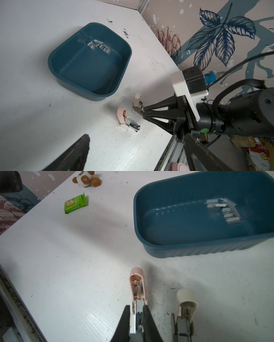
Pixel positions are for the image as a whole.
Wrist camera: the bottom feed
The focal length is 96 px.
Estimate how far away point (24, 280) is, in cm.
25.5
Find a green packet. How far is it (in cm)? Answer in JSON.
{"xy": [75, 202], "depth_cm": 32.9}
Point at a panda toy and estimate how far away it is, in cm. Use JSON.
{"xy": [86, 178], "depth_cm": 36.0}
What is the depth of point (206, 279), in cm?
17.9
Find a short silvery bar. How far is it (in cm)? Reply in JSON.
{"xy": [139, 303], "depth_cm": 15.3}
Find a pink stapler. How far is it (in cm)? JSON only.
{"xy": [137, 283], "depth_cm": 14.9}
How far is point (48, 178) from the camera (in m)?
0.46
